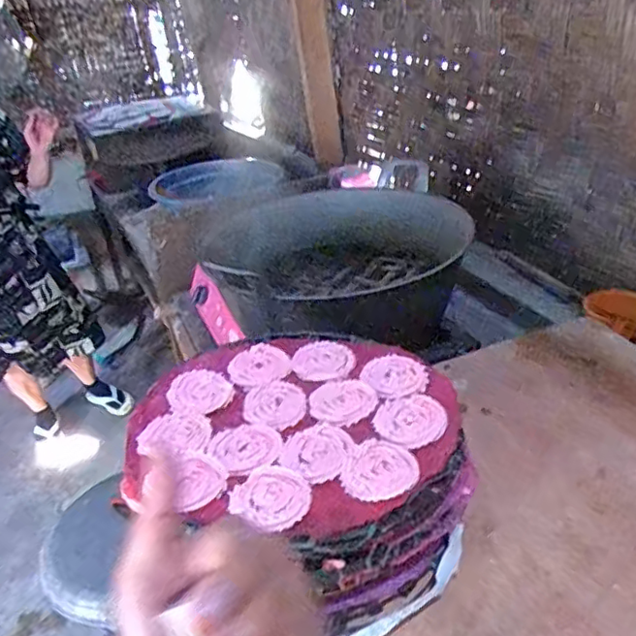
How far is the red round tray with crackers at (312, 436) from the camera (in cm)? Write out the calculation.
Edges: (130, 416), (453, 453)
Actual size ~ 35.2 cm
Apparent size = sqrt((453 - 130)**2 + (453 - 416)**2) = 325 px
Focal length ~ 610 px
Distance from the camera = focal length * actual size / apparent size = 610 * 35.2 / 325 = 66.1 cm
